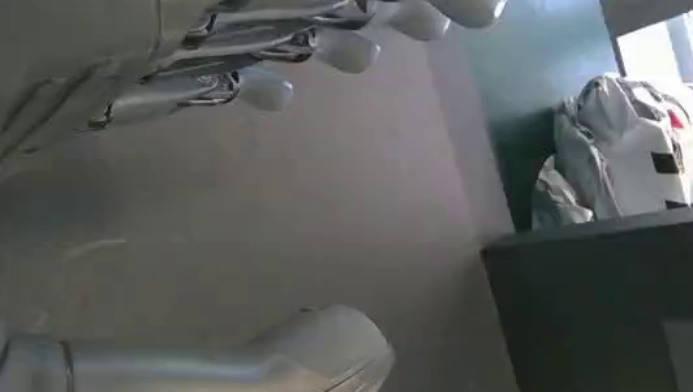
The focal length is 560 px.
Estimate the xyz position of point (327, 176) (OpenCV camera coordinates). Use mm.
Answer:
(-9, -9, 272)

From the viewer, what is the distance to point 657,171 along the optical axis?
0.415 meters

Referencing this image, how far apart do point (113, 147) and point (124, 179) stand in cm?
1.2

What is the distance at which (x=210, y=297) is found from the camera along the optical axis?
21.4cm

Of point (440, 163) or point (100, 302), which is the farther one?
point (440, 163)

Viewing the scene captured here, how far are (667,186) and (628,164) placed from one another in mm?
32

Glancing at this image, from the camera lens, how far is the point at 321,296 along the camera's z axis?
25.2cm

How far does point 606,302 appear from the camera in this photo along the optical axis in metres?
0.298

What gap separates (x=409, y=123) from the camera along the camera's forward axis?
0.330 metres

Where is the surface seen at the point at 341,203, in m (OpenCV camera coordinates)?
(-0.002, 0.004, 0.275)

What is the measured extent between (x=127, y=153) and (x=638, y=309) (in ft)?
0.840

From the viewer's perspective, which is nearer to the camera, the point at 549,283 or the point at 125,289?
the point at 125,289

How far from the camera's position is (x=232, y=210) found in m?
0.229

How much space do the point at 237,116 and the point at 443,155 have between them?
15.1cm

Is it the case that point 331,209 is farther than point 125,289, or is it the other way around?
point 331,209

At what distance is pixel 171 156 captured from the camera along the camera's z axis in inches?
8.48

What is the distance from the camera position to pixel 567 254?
30.9 cm

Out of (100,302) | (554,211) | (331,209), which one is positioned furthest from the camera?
(554,211)

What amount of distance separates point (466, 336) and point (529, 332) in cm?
4.3

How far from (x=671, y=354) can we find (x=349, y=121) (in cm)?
20.1

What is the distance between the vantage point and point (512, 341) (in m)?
0.345

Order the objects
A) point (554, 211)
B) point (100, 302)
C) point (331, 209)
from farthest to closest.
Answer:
point (554, 211)
point (331, 209)
point (100, 302)

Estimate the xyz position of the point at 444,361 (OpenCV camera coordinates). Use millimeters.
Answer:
(54, 91, 305)
